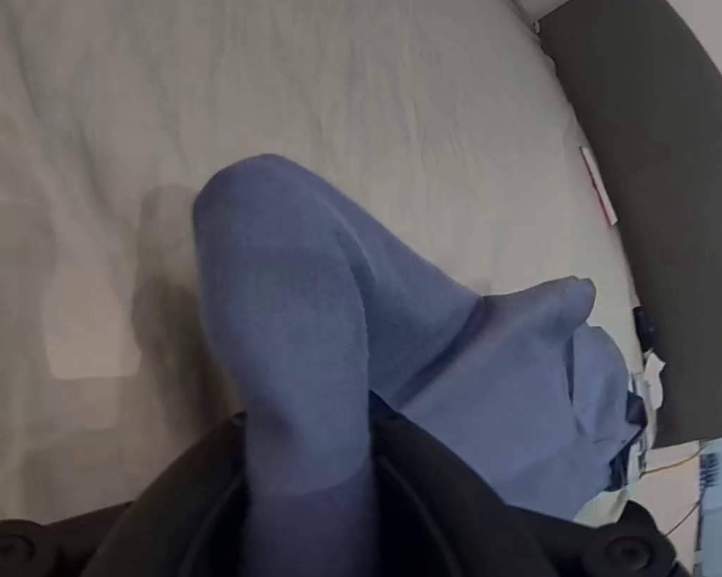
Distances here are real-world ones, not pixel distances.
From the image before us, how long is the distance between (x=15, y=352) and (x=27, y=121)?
0.201 feet

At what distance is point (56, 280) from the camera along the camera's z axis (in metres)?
0.079

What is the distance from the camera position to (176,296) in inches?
4.08

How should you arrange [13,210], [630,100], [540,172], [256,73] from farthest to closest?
[630,100] > [540,172] > [256,73] > [13,210]

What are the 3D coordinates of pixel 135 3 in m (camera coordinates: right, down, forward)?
(-0.082, -0.102, 0.104)

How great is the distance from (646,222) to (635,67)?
507 millimetres

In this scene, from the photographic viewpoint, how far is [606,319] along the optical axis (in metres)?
0.541

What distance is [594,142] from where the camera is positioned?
3.419 feet

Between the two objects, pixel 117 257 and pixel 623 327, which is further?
pixel 623 327

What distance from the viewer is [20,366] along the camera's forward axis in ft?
0.228

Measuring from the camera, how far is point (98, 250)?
3.49 inches

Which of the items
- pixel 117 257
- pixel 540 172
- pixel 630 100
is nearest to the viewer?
pixel 117 257

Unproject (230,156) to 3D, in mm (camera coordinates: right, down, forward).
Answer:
(-45, -45, 126)

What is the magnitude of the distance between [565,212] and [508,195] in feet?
0.701

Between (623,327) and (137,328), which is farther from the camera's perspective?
(623,327)

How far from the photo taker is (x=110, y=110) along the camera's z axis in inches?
3.74

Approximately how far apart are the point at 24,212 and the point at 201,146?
62 mm

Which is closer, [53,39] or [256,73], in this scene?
[53,39]

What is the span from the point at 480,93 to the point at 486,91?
2.6cm

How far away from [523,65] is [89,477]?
0.800 meters

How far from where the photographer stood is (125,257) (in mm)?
94

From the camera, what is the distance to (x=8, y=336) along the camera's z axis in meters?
0.068

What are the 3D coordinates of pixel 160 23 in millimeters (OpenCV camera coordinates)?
(-73, -96, 111)
